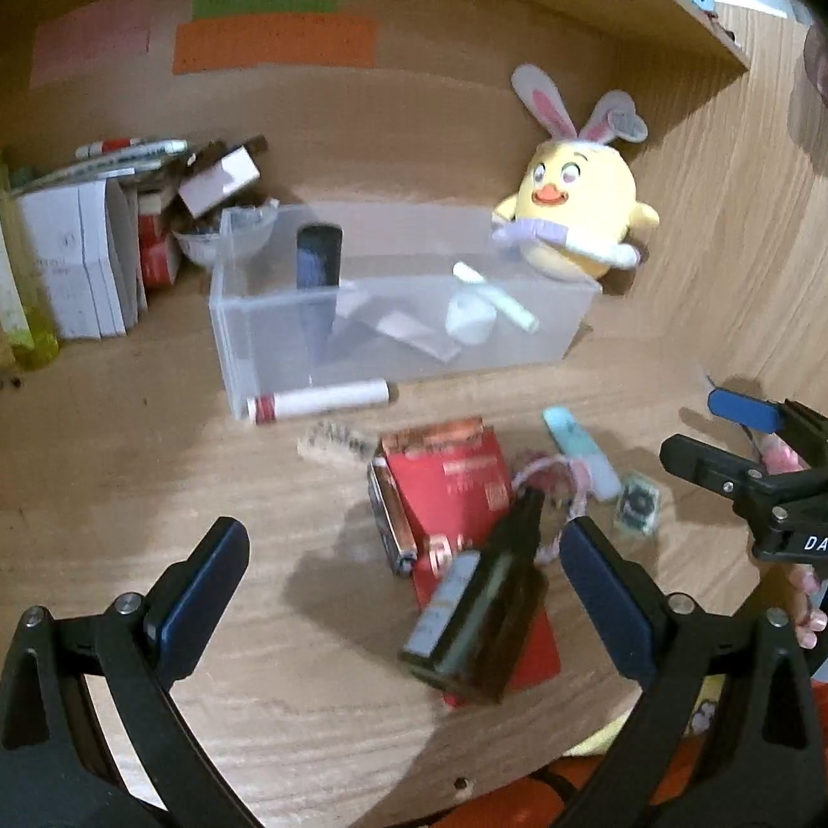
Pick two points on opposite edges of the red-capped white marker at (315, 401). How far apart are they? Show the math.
Real span ≈ 8.9 cm
Endpoints: (246, 412), (395, 390)
Apparent span = sqrt((395 - 246)^2 + (412 - 390)^2) = 151 px
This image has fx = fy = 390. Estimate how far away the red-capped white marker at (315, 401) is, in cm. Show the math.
Depth = focal length * real span / apparent span = 390 * 8.9 / 151 = 23.0 cm
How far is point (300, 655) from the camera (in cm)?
13.4
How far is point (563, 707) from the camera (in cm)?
12.5
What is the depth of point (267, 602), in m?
0.148
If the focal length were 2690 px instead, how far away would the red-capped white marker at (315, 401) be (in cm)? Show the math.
Depth = focal length * real span / apparent span = 2690 * 8.9 / 151 = 158.5 cm
